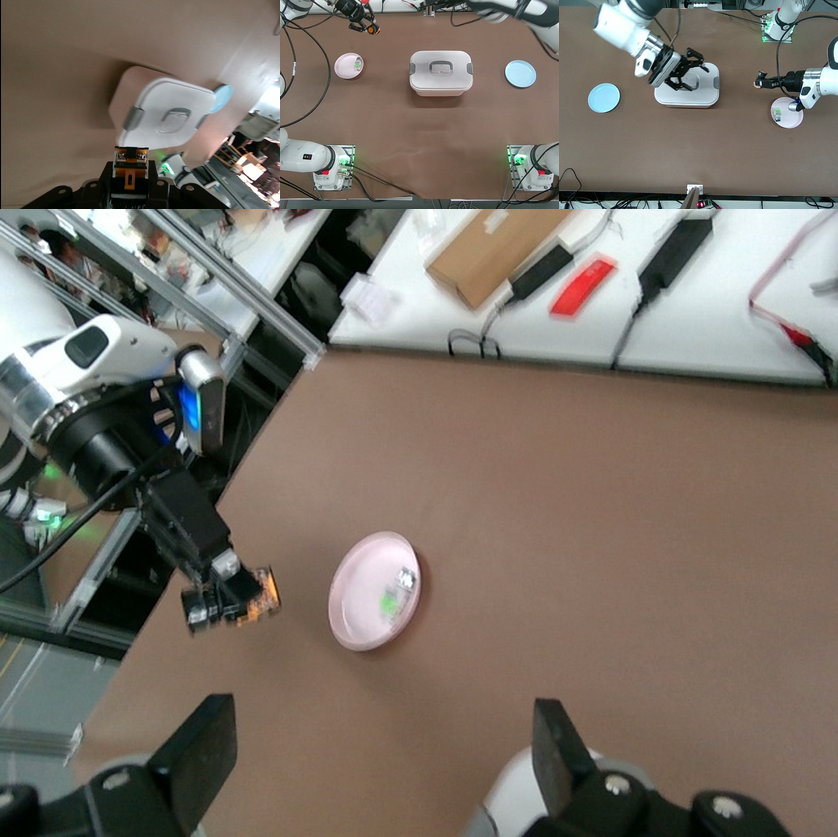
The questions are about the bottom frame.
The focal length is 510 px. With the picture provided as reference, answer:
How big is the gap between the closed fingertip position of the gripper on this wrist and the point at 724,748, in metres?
0.427

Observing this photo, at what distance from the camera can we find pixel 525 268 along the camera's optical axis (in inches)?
34.34

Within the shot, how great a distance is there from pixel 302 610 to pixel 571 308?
0.664m

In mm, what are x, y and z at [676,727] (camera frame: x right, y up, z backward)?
(241, -193, -477)

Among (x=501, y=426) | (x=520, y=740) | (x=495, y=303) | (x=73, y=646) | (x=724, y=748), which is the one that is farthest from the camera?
(x=73, y=646)

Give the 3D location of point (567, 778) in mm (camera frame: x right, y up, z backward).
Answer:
(33, -58, -114)

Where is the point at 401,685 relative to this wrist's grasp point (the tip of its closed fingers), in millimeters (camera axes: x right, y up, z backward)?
(-18, -159, -524)

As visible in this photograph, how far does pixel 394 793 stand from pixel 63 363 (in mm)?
570

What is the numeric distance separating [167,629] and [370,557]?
2.017 ft

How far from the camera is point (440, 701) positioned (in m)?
0.641

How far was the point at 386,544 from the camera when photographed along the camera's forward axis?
79.9cm

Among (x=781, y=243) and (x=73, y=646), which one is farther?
(x=73, y=646)

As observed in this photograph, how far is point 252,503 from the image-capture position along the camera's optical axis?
1145 millimetres

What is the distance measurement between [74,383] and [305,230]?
1.700m

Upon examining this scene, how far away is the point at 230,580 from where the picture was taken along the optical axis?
446 millimetres

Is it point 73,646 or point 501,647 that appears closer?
point 501,647

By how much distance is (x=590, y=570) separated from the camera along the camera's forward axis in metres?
0.595

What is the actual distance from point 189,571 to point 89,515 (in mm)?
93

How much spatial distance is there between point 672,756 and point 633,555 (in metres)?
0.210

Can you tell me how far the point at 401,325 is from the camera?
1086 millimetres

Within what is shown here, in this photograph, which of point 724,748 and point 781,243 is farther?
point 781,243

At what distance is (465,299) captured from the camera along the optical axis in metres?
0.937

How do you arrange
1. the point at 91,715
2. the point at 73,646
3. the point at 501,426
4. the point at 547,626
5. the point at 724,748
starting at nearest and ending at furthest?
the point at 724,748, the point at 547,626, the point at 501,426, the point at 91,715, the point at 73,646

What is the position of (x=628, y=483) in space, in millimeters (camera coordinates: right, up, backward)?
(251, 51, -612)

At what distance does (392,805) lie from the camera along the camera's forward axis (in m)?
0.619

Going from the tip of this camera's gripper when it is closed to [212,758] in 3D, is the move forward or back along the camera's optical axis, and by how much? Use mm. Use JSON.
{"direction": "back", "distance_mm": 31}

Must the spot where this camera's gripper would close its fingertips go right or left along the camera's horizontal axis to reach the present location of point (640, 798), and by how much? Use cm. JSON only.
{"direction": "right", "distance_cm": 5.4}
